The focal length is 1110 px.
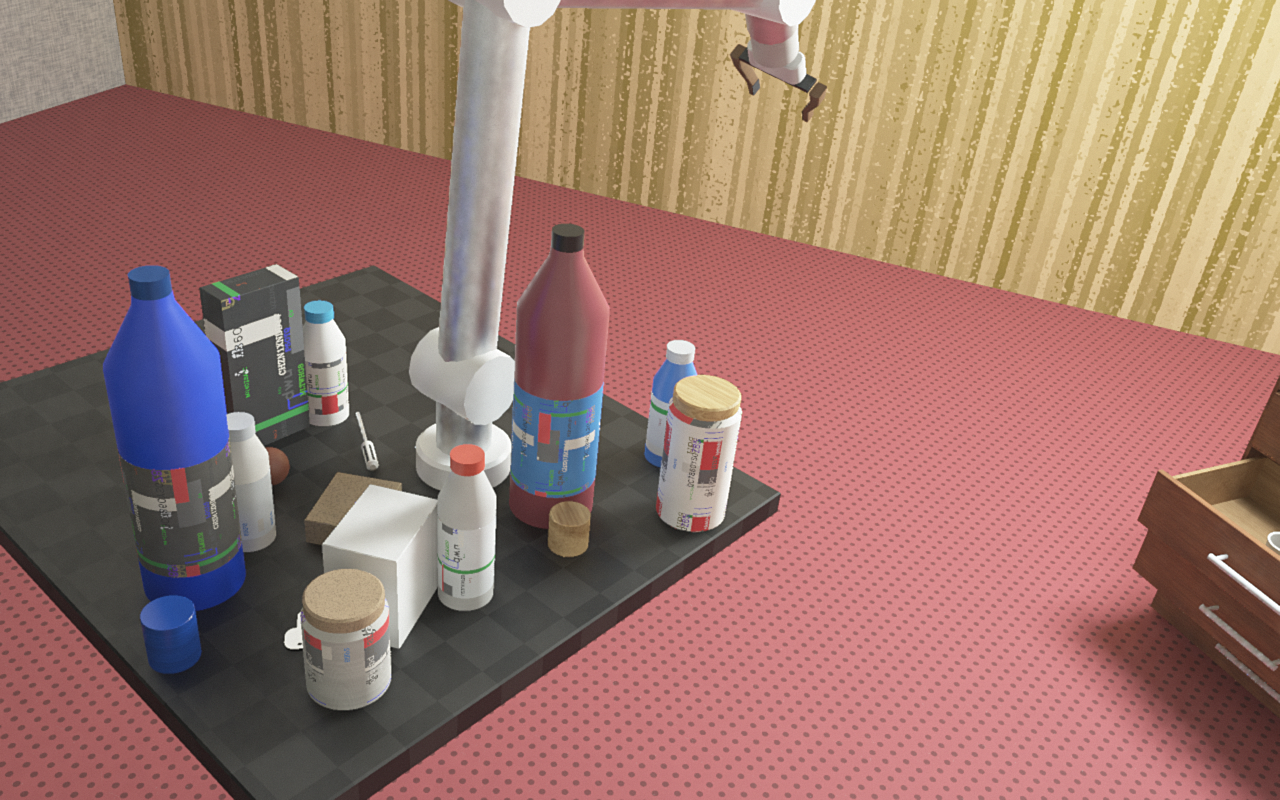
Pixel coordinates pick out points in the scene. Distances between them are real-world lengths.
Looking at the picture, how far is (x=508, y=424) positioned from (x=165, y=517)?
1.447ft

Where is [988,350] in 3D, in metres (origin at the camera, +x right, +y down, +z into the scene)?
(1.034, -0.147, 3.295)

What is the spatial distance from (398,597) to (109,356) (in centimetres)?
30.2

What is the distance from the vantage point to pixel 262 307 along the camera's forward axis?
1.133m

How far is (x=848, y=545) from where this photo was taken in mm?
2438

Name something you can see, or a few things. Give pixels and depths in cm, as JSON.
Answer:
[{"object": "box", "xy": [260, 348], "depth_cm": 115.3}, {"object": "cylinder", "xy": [170, 634], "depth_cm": 90.5}]

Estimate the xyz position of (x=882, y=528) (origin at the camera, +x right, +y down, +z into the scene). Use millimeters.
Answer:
(547, 290, 2502)

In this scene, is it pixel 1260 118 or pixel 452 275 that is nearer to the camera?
pixel 452 275

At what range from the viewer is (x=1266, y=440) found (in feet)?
7.014

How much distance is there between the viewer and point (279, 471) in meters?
1.135

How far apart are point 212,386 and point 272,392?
0.949ft

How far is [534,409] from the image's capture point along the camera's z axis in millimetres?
1065

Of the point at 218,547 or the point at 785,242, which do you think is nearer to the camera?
the point at 218,547

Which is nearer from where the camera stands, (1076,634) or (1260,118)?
(1076,634)

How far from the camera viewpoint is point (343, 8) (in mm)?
4083

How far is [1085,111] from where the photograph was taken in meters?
3.332

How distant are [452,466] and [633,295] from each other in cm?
246.2

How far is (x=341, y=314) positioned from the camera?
1.479m
